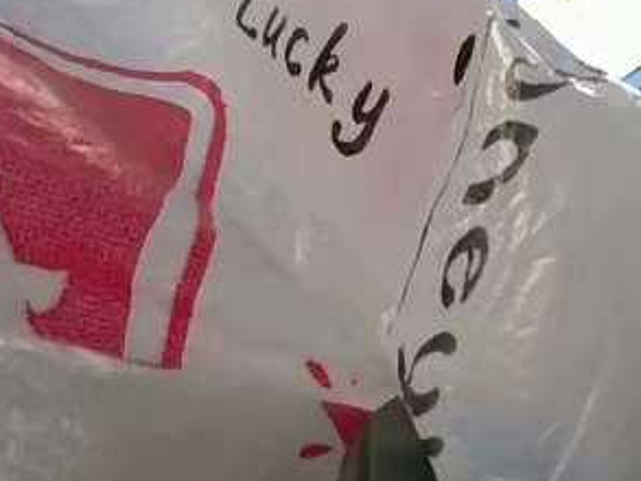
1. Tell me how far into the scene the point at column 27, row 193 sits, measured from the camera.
approximately 123 mm
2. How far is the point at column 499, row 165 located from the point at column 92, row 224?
approximately 62 mm
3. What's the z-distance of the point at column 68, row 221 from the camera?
approximately 123 mm
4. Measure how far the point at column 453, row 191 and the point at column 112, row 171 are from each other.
approximately 60 mm
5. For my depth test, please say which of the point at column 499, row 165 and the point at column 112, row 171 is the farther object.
the point at column 112, row 171
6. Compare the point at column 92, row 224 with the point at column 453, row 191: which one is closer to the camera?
the point at column 453, row 191
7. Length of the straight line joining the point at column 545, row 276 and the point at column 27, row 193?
approximately 77 mm
